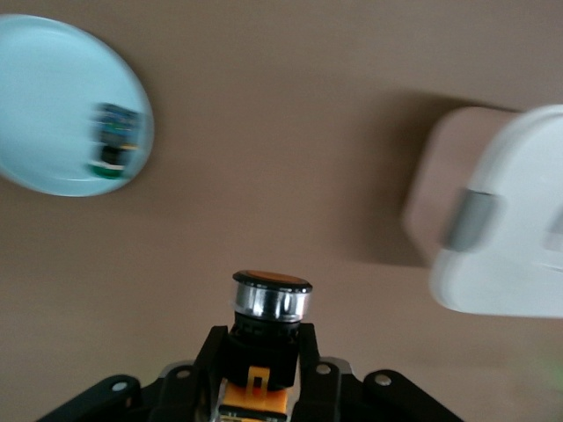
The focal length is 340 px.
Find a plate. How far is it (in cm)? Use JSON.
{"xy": [76, 114], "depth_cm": 37.3}
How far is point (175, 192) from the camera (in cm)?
43.4
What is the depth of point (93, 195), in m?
0.404
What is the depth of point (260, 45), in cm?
37.0
